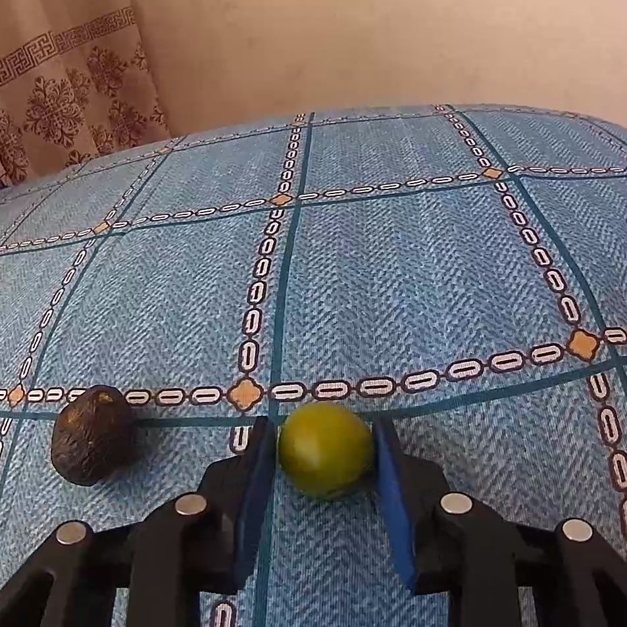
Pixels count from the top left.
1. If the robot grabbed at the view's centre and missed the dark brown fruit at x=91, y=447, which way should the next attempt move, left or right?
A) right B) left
B
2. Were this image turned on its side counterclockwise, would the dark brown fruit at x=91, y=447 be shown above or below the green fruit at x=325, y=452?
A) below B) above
A
